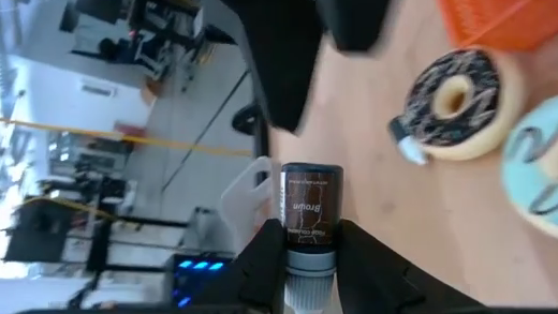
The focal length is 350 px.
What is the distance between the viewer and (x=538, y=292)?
0.654ft

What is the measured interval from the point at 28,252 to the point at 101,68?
3293mm

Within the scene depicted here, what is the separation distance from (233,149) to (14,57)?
3591mm

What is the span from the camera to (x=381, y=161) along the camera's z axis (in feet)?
1.080

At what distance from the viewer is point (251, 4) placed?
0.504ft

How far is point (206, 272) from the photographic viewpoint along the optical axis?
93.69 inches

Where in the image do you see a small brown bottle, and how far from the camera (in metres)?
[311,217], 0.098 metres

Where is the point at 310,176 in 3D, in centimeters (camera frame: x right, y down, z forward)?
(0.9, 0.5, 9.8)

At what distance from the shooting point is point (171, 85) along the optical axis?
18.205 feet

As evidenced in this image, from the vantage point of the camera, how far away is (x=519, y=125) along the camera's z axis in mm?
205

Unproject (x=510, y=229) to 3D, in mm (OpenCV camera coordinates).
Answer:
(148, 47, 219)

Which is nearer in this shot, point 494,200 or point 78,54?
point 494,200

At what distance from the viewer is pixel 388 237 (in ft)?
0.996

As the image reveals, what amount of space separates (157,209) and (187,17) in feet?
8.809

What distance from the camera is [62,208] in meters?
2.512

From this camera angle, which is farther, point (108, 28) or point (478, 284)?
point (108, 28)

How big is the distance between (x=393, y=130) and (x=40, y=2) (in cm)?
526.2

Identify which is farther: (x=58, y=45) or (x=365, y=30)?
(x=58, y=45)
